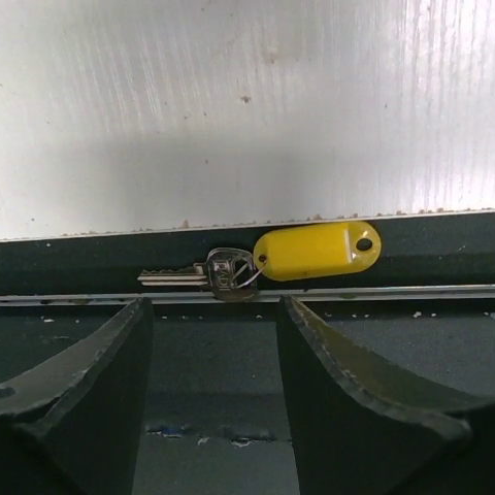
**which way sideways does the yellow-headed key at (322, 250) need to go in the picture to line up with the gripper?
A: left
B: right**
A

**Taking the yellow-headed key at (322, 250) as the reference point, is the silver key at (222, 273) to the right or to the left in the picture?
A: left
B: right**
A

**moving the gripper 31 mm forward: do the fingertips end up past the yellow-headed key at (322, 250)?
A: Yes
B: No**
A

